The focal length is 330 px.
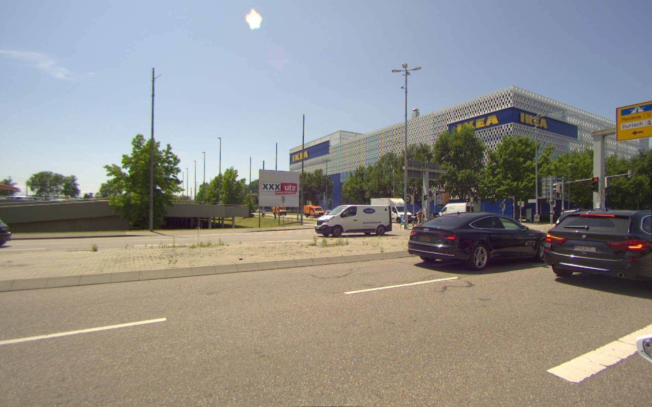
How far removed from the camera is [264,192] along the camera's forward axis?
3972 centimetres

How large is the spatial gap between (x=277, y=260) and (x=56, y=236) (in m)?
17.6

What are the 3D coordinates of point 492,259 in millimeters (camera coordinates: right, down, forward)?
(4626, 1454, 9399)

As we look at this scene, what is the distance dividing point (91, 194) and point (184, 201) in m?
7.53

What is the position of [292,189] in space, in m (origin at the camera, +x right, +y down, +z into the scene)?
(-4.49, -2.01, 41.25)

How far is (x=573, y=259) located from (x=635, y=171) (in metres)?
81.6

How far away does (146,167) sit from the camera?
2758 cm

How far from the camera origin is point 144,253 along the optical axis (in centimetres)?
899

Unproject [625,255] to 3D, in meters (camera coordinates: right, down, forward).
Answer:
(5.13, 0.83, 5.77)

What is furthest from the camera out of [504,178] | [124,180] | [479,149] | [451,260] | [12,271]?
[479,149]

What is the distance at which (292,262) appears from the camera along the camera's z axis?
8.56 m

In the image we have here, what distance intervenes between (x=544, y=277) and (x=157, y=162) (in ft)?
99.1

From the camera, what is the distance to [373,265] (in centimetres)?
829

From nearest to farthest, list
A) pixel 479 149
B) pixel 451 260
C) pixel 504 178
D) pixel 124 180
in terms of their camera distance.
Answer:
pixel 451 260 → pixel 124 180 → pixel 504 178 → pixel 479 149

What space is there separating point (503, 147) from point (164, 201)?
190 ft

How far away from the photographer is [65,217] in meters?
29.0

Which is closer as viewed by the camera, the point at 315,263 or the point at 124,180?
the point at 315,263

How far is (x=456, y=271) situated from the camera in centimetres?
762

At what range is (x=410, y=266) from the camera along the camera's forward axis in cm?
832

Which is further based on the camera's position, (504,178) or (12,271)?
(504,178)

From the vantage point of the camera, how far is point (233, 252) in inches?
372

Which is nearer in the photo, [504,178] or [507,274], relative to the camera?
[507,274]

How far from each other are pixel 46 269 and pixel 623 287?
1116 centimetres
